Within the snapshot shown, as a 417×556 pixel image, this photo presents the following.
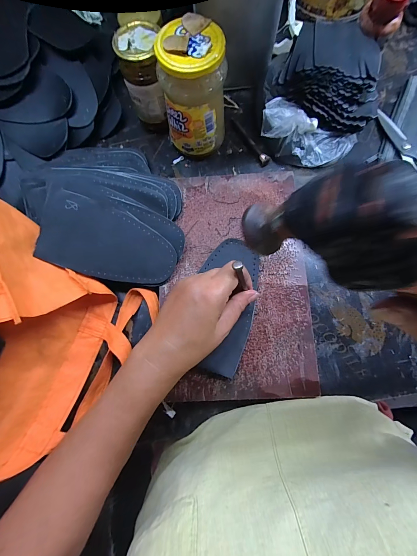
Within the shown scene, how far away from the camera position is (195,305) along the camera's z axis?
241 mm

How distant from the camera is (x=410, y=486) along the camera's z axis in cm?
17.1

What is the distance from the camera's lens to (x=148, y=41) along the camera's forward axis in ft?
0.974

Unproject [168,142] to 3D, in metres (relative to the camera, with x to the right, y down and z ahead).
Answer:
(-0.060, -0.204, 0.401)

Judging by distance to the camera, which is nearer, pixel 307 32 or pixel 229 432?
pixel 229 432

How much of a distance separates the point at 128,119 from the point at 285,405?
456 millimetres

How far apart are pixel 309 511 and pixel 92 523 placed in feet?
0.619

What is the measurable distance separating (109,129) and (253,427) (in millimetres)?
444

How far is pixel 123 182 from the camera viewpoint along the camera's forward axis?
330 millimetres

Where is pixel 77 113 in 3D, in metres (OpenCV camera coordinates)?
(-0.190, -0.239, 0.386)

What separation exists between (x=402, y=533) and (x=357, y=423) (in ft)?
0.379

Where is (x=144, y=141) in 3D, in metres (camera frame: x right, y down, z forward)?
(-0.098, -0.207, 0.403)

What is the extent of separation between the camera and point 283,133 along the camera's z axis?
0.353 m

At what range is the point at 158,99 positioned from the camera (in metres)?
0.347

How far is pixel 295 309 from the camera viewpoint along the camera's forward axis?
12.50 inches

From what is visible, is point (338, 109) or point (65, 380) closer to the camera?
point (65, 380)

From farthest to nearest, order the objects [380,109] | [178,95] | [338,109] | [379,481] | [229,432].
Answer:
[380,109]
[338,109]
[178,95]
[229,432]
[379,481]

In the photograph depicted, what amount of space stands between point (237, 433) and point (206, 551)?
0.336 ft

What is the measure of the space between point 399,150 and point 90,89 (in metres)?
0.449

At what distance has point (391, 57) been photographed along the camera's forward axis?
0.419 metres

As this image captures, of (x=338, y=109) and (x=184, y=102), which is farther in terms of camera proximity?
(x=338, y=109)

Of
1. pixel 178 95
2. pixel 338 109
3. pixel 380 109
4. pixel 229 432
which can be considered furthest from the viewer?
pixel 380 109

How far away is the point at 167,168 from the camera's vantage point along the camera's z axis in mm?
391
